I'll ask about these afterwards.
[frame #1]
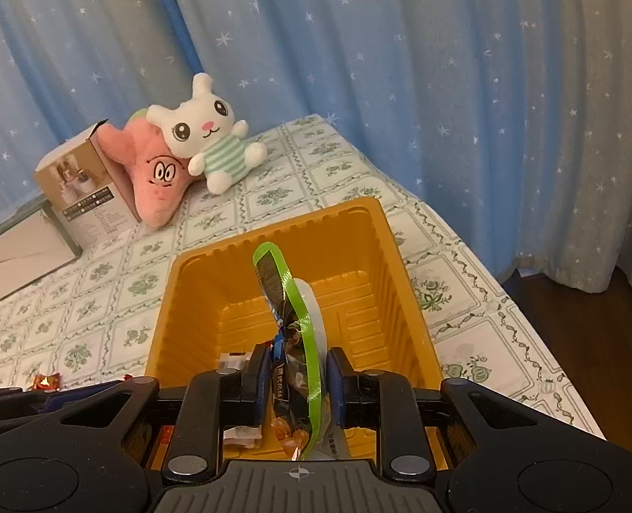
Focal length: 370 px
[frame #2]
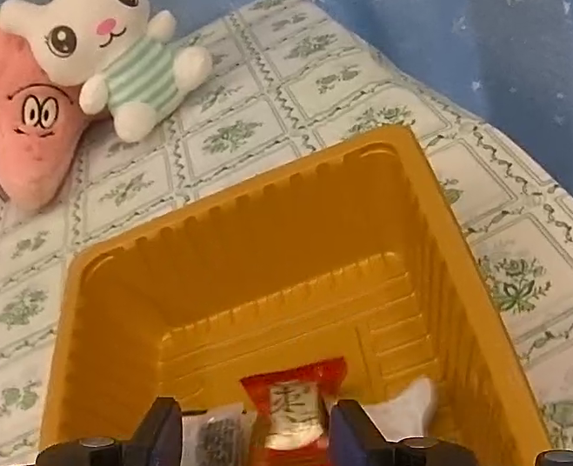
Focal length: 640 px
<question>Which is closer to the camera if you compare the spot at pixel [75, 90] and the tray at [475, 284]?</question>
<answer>The tray at [475, 284].</answer>
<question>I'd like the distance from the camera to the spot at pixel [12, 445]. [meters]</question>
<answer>It's about 0.38 meters away.</answer>
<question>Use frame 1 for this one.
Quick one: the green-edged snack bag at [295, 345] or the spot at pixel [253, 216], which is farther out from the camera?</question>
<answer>It's the spot at pixel [253, 216].</answer>
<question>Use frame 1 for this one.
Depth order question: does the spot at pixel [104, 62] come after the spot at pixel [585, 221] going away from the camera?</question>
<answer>No</answer>
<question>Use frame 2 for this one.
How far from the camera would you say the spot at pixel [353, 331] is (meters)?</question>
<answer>Close to 0.35 meters.</answer>
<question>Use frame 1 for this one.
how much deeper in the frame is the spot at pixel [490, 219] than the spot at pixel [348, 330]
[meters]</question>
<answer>Just about 0.64 meters.</answer>
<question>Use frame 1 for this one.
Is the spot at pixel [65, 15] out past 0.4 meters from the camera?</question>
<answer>Yes</answer>
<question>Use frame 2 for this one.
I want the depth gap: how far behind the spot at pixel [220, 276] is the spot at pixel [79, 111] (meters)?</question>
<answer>Close to 0.24 meters.</answer>
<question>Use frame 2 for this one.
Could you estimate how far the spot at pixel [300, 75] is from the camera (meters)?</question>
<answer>It's 0.57 meters away.</answer>
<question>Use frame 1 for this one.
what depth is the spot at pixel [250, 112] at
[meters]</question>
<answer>The depth is 0.75 meters.</answer>
